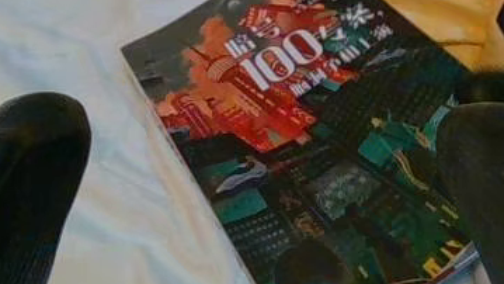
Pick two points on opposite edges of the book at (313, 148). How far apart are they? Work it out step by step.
Real size ≈ 15.2 cm
Opposite edges: (211, 208), (460, 64)
Apparent size = √((460 - 211)² + (208 - 64)²) = 288 px
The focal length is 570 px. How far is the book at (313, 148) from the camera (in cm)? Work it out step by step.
Distance = focal length · real size / apparent size = 570 · 15.2 / 288 = 30.1 cm
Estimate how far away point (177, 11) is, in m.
0.38
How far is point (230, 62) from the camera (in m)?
0.33
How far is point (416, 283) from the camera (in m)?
0.25
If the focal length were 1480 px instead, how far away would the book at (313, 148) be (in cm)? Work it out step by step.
Distance = focal length · real size / apparent size = 1480 · 15.2 / 288 = 78.1 cm
